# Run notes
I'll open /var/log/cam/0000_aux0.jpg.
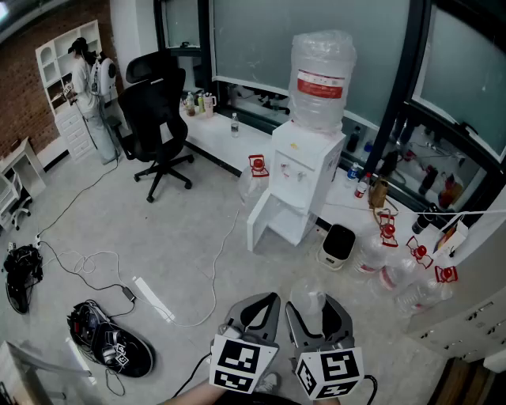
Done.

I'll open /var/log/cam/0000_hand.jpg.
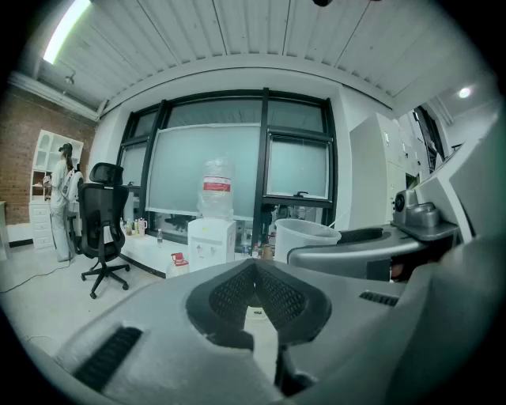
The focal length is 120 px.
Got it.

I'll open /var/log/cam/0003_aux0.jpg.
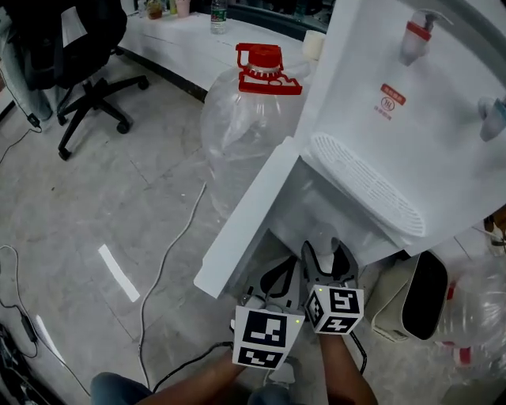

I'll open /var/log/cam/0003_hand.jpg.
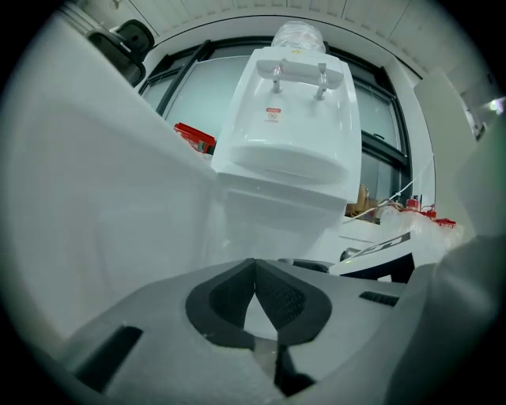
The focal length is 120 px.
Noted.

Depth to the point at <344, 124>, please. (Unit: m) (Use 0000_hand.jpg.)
1.05

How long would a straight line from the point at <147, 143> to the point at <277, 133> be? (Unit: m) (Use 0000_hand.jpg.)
1.87

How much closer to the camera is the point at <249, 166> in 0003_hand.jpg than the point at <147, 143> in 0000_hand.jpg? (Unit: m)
1.14

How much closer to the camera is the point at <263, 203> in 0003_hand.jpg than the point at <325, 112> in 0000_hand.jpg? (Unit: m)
1.10

